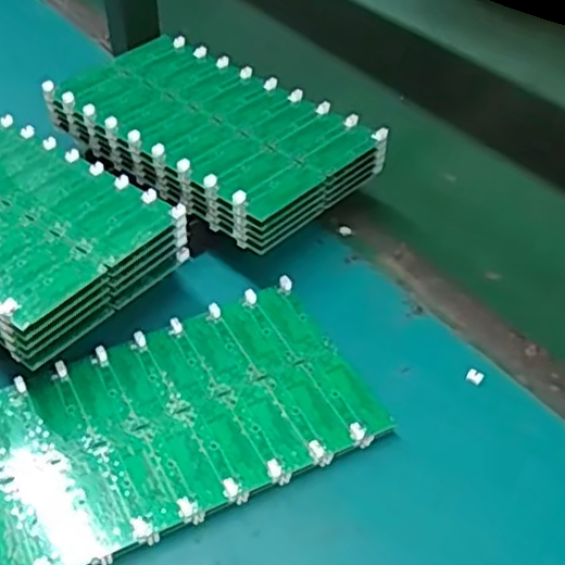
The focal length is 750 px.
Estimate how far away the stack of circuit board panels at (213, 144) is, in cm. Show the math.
Edges: (47, 79), (328, 209)
True span ~ 24.9 cm
Span in pixels = sqrt((328 - 47)**2 + (209 - 79)**2) = 310 px
Distance from the camera = focal length * true span / span in pixels = 750 * 24.9 / 310 = 60.2 cm
